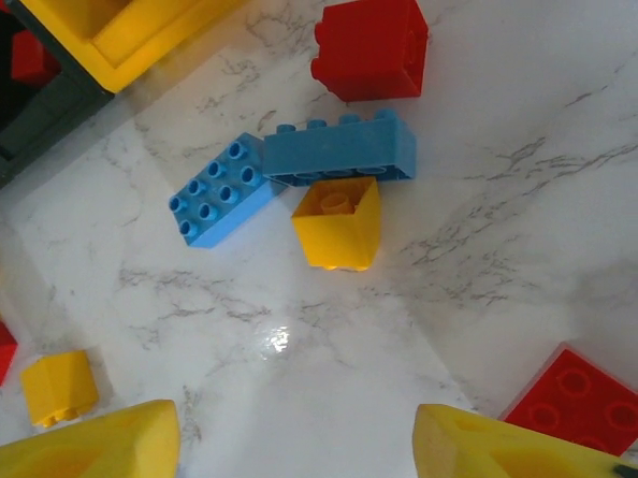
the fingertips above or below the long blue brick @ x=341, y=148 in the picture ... Below.
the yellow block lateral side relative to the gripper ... Right.
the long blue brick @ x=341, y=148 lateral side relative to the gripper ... Right.
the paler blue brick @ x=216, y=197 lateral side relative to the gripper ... Left.
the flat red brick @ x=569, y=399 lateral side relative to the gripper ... Right.
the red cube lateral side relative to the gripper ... Right.
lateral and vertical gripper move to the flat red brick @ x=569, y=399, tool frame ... 0.095 m right, then 0.033 m down.
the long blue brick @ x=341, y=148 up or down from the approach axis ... Up.
